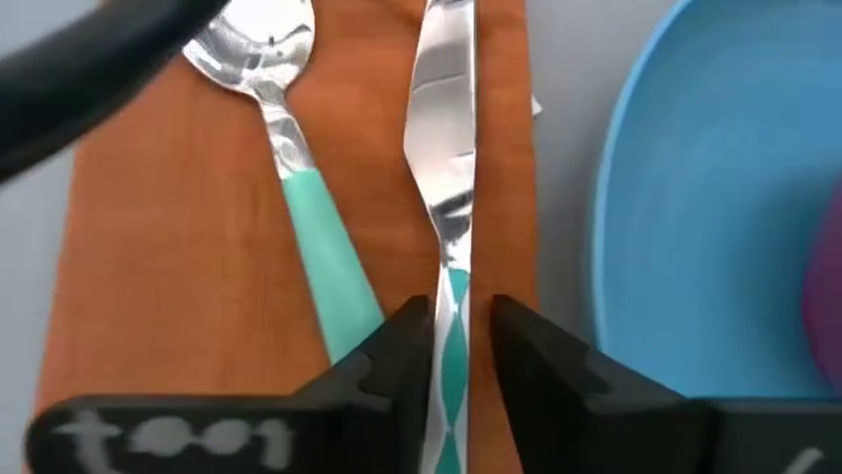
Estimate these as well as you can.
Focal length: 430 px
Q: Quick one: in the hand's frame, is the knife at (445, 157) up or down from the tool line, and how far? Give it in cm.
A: up 3.8
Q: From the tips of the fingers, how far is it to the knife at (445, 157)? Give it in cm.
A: 4.1
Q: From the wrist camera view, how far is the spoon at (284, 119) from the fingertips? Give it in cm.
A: 7.2
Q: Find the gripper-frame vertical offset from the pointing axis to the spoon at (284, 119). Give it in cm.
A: up 4.7
